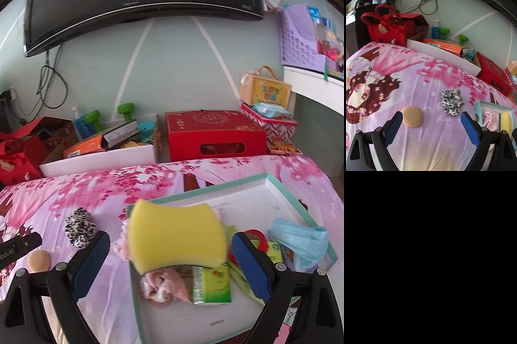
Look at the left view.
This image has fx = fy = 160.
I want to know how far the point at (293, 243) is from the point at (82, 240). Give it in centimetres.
30.6
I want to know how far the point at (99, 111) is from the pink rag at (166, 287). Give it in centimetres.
71.5
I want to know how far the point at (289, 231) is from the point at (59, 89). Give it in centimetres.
90.2
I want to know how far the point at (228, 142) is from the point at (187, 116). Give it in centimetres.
20.1
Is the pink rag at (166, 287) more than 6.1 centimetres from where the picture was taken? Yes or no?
Yes.
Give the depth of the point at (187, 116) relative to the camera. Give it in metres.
0.591
